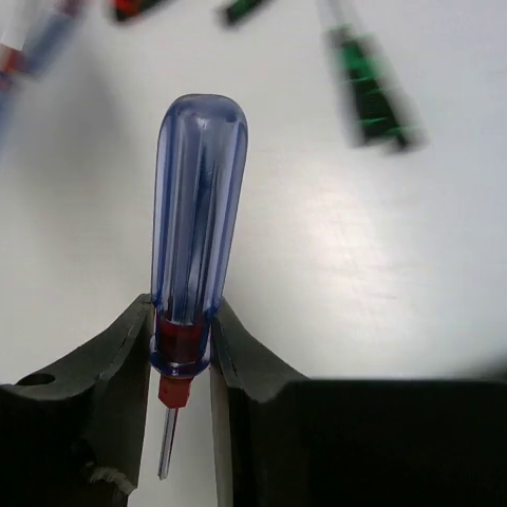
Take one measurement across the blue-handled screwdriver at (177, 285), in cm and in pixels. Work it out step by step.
Actual size ≈ 2.0 cm
Edge pixels: (151, 284), (222, 289)
Size in pixels = √((222 - 151)² + (289 - 284)²) = 71 px
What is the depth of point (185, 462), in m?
0.336
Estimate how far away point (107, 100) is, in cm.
37.2
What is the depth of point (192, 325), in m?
0.116
